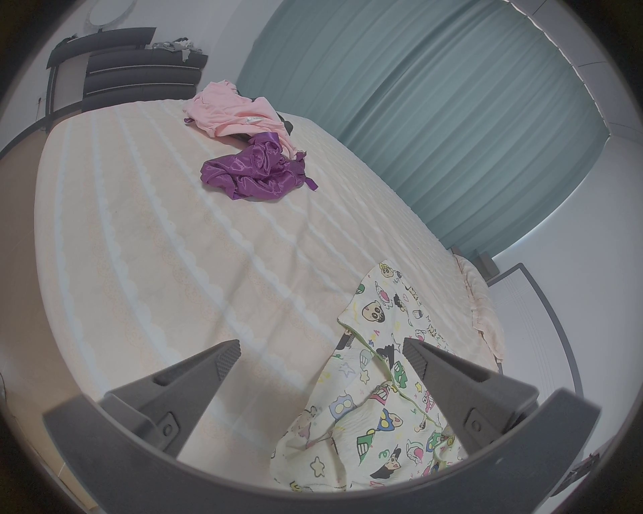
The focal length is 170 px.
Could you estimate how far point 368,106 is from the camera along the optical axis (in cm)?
110.5

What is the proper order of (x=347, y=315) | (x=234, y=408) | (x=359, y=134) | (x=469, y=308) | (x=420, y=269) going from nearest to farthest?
(x=234, y=408)
(x=347, y=315)
(x=420, y=269)
(x=469, y=308)
(x=359, y=134)

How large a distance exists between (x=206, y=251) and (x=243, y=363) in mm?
142

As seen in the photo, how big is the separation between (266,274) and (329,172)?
499mm

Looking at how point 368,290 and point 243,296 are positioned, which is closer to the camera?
point 243,296

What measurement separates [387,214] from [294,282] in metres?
0.573

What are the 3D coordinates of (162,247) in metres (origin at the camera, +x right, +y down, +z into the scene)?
(-0.189, -0.011, 0.164)

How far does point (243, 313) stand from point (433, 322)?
1.557 ft

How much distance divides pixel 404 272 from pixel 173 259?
0.504 m

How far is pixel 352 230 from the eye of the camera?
1.403 ft

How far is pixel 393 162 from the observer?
4.152ft

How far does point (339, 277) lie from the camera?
30.8 centimetres

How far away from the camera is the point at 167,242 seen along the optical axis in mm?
171

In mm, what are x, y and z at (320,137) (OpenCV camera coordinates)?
(-1, -690, 878)

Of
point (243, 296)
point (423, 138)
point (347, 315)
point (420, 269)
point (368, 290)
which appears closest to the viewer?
point (243, 296)

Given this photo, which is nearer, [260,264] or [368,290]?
[260,264]

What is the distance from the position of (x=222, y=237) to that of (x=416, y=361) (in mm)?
252

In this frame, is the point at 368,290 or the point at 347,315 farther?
the point at 368,290

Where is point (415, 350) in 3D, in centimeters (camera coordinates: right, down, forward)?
(5.3, 5.2, 8.2)

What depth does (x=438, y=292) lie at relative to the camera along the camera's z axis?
1.781 ft

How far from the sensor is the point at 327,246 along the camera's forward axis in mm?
340

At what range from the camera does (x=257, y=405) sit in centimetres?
13.3

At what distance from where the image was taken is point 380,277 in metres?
0.372
